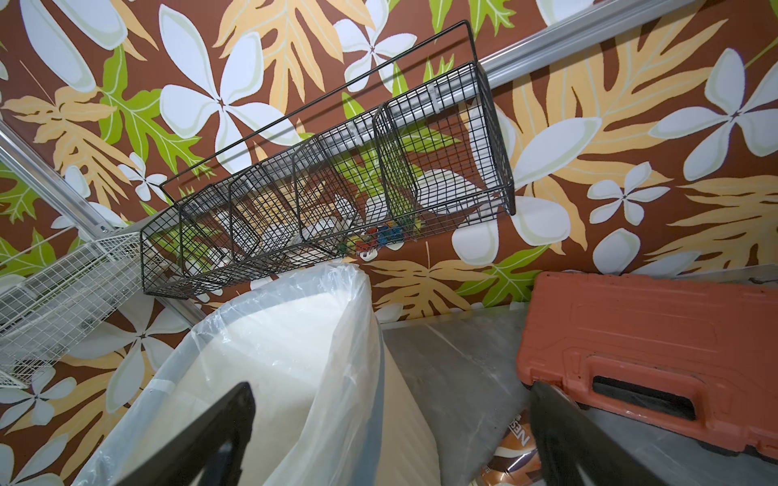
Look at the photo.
The red-brown tool case @ (648, 344) gets reached by a sideways scan starting at the image centre if the scan goes which way, right or left? Return JSON.

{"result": "right"}

If this photo were flipped top-to-bottom, on which side of centre would the brown bottle @ (514, 455) be: left or right? Return JSON.

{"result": "right"}

